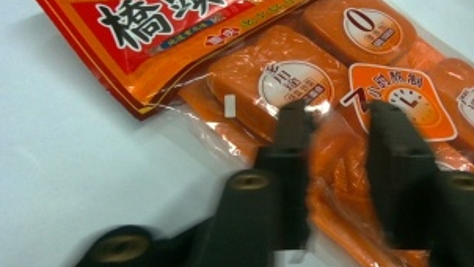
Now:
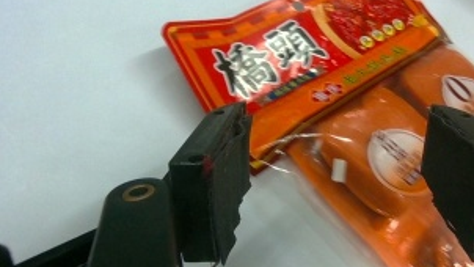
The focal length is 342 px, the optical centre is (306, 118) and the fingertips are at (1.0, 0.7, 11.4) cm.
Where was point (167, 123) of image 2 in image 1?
[52, 82]
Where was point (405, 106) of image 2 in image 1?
[302, 39]
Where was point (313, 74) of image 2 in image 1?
[210, 22]
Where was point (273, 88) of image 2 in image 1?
[167, 38]
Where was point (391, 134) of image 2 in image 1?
[284, 65]
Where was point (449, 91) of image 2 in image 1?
[351, 23]
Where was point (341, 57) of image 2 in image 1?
[241, 3]
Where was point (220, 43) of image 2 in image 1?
out of view
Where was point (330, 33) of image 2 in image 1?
out of view
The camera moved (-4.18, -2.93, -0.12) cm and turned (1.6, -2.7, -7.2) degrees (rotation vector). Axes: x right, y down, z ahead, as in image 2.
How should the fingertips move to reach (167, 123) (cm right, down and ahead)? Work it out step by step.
In image 1: (52, 82)
Lens distortion: small
Corrected for the turn = (52, 82) rotated by (-1.6, 2.7, 7.2) degrees = (83, 63)
Disparity in x = 83 - 167 = -84 px
Pixels from centre = 83 - 306 = -223 px
Depth = (focal length * move right - pixels from centre * move ahead) / disparity = (342 * (-4.18) - (-223) * (-0.12)) / (-84) = (-1429.56 - 26.76) / (-84) = -1456.32 / (-84) = 17.3 cm
Right of the camera = (x - centre x) * depth / focal length = (167 - 306) * 17.3 / 342 = -7.0 cm
Down from the camera = (y - centre y) * depth / focal length = (123 - 118) * 17.3 / 342 = 0.3 cm
Offset = (right, down, depth) - fingertips = (-7.0, 0.3, 17.3) - (1.0, 0.7, 11.4) = (-8.0, -0.4, 5.9) cm
Between the fingers? no
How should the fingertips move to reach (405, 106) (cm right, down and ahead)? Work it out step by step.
In image 1: (302, 39)
Lens distortion: small
Corrected for the turn = (302, 39) rotated by (-1.6, 2.7, 7.2) degrees = (327, 50)
Disparity in x = 327 - 405 = -78 px
Pixels from centre = 327 - 306 = 21 px
Depth = (focal length * move right - pixels from centre * move ahead) / disparity = (342 * (-4.18) - 21 * (-0.12)) / (-78) = (-1429.56 - (-2.52)) / (-78) = -1427.04 / (-78) = 18.3 cm
Right of the camera = (x - centre x) * depth / focal length = (405 - 306) * 18.3 / 342 = 5.3 cm
Down from the camera = (y - centre y) * depth / focal length = (106 - 118) * 18.3 / 342 = -0.6 cm
Offset = (right, down, depth) - fingertips = (5.3, -0.6, 18.3) - (1.0, 0.7, 11.4) = (4.3, -1.3, 6.9) cm
Between the fingers? no
